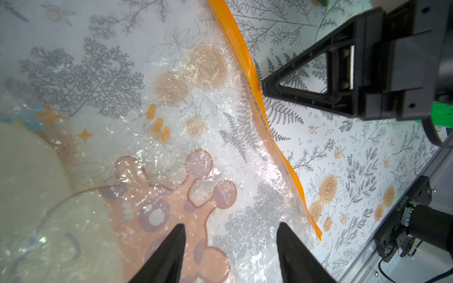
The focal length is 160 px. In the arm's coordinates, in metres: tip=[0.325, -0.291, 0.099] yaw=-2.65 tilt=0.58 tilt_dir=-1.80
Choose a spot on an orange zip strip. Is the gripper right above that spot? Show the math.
Orange zip strip: at (225, 19)
Going straight down, the gripper lands at: (199, 188)
Error right in the image ≈ 0.026 m
Error up in the image ≈ 0.161 m
Image right, in the arm's axes = (cos(yaw), sin(yaw)) = (cos(-2.65), sin(-2.65)) = (-0.882, -0.472)
Image up, in the arm's axes = (-sin(yaw), cos(yaw)) = (0.472, -0.882)
Move = error right × image right + error up × image up = 0.026 × (-0.882, -0.472) + 0.161 × (0.472, -0.882) = (0.053, -0.154) m
Target = tip + move = (0.325, -0.291) + (0.053, -0.154) = (0.378, -0.445) m
Length of the move = √(0.053² + (-0.154)²) = 0.163 m
Lined up (within 0.02 m)? 0.163 ≥ 0.02, so no
